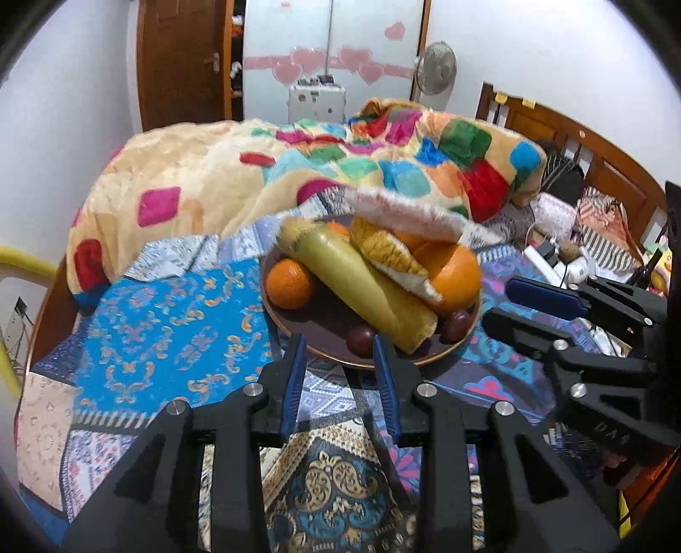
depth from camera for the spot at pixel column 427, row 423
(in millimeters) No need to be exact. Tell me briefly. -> I'd estimate 65 millimeters.
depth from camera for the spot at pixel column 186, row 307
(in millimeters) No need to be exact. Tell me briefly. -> I'd estimate 197 millimeters.
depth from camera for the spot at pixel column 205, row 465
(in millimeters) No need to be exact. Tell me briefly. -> I'd estimate 110 millimeters.
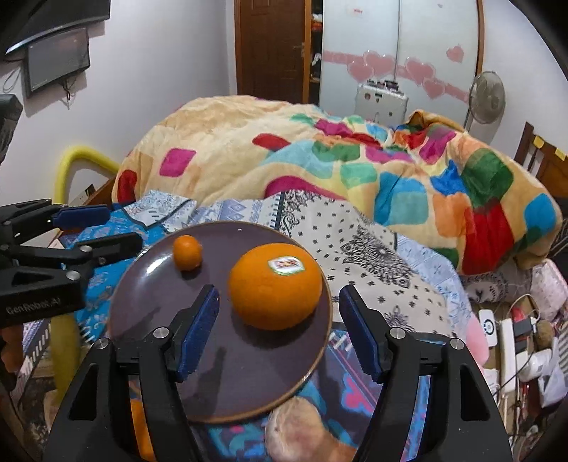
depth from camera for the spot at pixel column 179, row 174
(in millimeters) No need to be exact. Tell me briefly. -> I'd estimate 435 millimeters.
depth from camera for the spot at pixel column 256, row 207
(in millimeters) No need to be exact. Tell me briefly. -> I'd estimate 348 millimeters.
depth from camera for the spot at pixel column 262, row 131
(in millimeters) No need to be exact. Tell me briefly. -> I'd estimate 524 millimeters.
